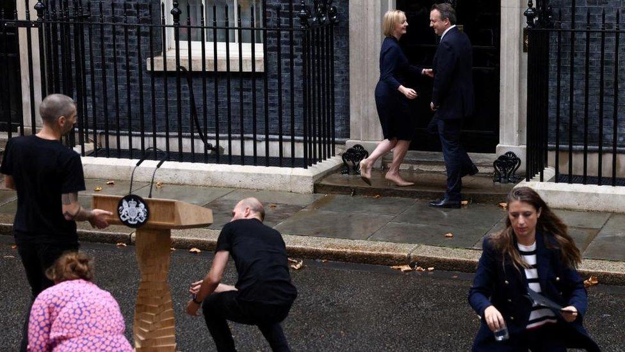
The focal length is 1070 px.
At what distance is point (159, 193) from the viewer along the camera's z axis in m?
11.0

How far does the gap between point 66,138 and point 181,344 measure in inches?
235

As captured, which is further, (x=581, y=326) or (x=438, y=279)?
(x=438, y=279)

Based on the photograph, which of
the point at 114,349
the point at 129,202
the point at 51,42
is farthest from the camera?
the point at 51,42

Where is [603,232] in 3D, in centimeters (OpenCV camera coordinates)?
(246, 48, 905)

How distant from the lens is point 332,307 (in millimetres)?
7523

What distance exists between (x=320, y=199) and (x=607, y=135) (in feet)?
9.64

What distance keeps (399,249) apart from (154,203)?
326cm

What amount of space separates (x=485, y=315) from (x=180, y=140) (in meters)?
6.77

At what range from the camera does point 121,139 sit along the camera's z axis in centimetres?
1274

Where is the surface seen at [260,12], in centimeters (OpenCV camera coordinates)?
(-60, -186, 1223)

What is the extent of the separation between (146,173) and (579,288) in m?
7.14

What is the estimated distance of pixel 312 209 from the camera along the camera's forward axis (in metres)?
10.2

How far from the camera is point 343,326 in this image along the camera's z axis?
7.10 metres

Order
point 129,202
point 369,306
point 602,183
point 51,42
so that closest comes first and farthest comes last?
point 129,202, point 369,306, point 602,183, point 51,42

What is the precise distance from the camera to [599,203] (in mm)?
9742

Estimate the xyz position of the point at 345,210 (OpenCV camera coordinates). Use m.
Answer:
(0.31, 0.33, 10.15)

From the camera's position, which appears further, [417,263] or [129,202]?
[417,263]

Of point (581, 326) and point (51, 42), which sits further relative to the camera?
point (51, 42)

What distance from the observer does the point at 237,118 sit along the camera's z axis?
40.4 feet

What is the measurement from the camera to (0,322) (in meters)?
7.25

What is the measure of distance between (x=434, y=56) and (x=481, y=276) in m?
5.53

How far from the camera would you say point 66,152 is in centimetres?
604
